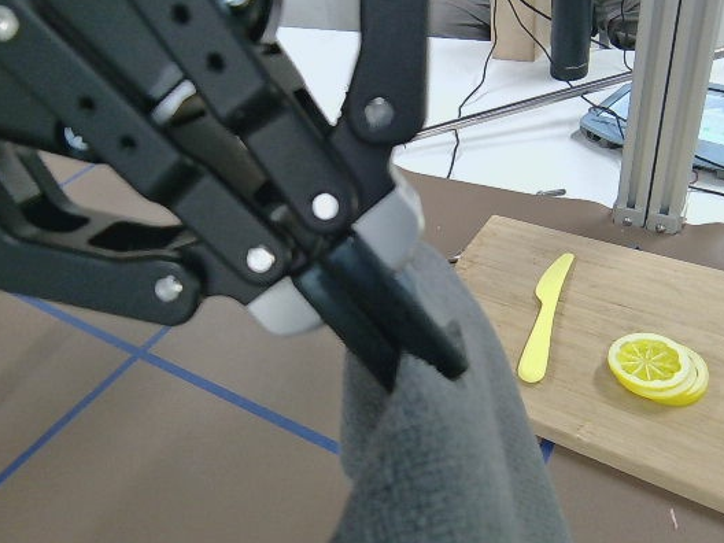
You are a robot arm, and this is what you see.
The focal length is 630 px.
From this vantage point, how far off is point column 332, row 385? -> About 580 mm
depth of point column 320, row 258 -> About 147 mm
Ranking point column 671, row 369 and point column 0, row 444 by distance from the camera, which comes out farther? -> Point column 0, row 444
Quick one: depth of point column 372, row 232? -> About 146 mm
From the viewpoint of this shot, is point column 601, row 157 under 2000 mm away? -> Yes
What depth does the camera see point column 10, row 380 at? -> About 650 mm
Point column 372, row 232 to point column 320, row 258, how far? -> About 14 mm
How far do you reckon point column 10, row 380 is from point column 332, row 385? -> About 340 mm
